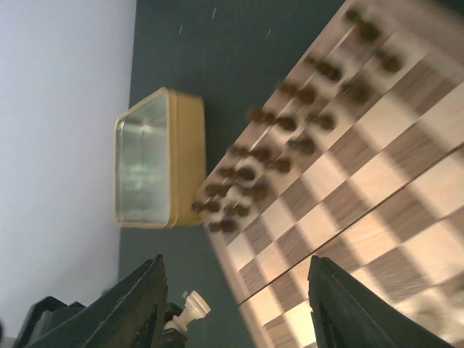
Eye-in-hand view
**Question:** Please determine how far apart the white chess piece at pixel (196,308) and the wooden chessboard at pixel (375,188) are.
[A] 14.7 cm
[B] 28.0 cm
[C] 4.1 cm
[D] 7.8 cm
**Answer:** A

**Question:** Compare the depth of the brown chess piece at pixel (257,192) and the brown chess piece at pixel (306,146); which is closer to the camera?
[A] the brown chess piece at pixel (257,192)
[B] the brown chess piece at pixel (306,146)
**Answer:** B

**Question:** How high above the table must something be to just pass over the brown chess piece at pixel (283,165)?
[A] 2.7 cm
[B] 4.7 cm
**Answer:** B

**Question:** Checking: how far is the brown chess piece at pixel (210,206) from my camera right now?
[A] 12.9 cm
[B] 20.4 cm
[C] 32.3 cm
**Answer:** C

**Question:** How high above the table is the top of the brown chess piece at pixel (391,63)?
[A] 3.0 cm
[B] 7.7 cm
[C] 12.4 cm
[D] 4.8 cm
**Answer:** D

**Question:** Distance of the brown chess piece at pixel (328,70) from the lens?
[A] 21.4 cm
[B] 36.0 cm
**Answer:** A

